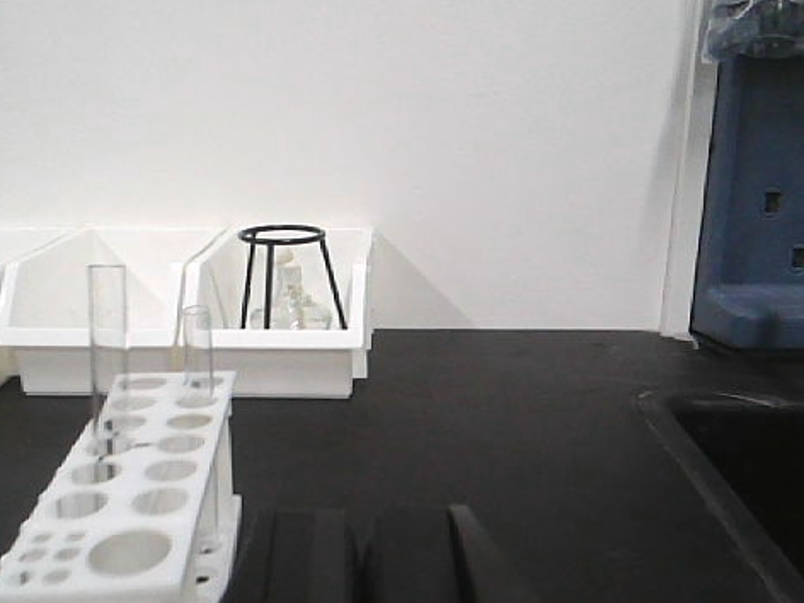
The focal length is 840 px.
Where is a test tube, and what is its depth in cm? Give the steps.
Position in the image: (196, 392)
Edge pixels: (195, 305), (195, 406)
Size in the image = 406 − 305 = 101 px
Real size ≈ 5.6 cm
Depth = focal length × real size / size in the image = 840 × 5.6 / 101 = 46.6 cm
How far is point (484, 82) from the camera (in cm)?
85.8
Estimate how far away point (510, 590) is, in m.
0.092
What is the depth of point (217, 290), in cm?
80.6
